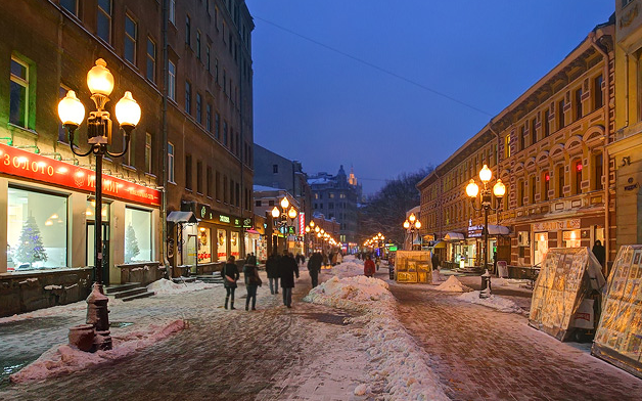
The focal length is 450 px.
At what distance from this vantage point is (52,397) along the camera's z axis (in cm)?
580

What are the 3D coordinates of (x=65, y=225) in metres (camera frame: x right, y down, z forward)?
(-8.02, 0.83, 15.09)

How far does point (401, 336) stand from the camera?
28.1ft

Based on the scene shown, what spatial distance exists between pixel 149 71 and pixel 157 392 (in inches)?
760

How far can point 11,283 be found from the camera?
12.1 meters

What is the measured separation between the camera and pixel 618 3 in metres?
16.2

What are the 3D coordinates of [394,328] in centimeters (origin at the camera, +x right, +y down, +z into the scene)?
(158, 274, 947)

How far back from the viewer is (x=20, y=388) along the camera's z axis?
6.15 meters

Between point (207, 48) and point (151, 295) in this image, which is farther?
point (207, 48)

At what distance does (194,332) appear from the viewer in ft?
33.2

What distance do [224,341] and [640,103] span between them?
1540cm

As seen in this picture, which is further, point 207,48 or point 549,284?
point 207,48

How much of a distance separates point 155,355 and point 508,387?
5.82 meters

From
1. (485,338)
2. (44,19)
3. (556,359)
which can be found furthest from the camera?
(44,19)

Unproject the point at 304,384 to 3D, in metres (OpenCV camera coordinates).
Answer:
(-0.21, 2.52, 6.15)

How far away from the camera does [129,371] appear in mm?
6963

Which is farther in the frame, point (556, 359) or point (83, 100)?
point (83, 100)

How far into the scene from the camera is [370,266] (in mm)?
24738

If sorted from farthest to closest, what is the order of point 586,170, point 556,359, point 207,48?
point 207,48, point 586,170, point 556,359

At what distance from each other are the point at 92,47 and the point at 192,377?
14.0 metres

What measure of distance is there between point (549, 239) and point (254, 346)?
22.2 m

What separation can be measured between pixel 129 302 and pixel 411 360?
12.1 m

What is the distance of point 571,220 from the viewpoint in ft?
74.9
